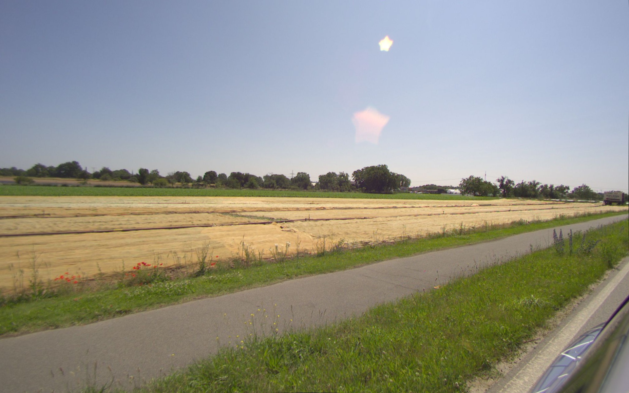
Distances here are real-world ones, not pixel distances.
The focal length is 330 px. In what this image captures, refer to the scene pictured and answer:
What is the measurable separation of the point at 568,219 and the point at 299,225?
21.6 metres

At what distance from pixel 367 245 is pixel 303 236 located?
3553 millimetres

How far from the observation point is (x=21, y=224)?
16.3 meters

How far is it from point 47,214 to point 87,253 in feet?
54.8

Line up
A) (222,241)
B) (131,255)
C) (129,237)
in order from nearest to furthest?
(131,255) < (222,241) < (129,237)

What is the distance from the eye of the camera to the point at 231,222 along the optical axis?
19234 millimetres

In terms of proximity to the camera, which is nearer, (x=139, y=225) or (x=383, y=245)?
(x=383, y=245)

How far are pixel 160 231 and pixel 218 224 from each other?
392 centimetres

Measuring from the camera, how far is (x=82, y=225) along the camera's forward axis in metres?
16.2

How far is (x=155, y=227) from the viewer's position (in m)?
15.8

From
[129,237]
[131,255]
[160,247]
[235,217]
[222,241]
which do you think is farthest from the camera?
[235,217]

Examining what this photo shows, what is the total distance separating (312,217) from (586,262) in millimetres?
17489

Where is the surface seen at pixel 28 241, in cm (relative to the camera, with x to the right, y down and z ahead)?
(-981, 164, 1135)

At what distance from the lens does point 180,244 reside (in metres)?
11.5

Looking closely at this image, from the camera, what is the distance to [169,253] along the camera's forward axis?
9.93 m

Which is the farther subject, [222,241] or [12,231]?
[12,231]

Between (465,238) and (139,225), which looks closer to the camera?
(465,238)

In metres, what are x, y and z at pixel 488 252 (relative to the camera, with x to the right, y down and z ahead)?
(5.72, 1.87, 10.46)

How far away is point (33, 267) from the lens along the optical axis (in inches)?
324

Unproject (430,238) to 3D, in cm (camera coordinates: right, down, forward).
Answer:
(499, 182, 1347)

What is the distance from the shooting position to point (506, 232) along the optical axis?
16.1m

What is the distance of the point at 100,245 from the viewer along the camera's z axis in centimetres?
1111

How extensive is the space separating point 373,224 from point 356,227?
2.81 m
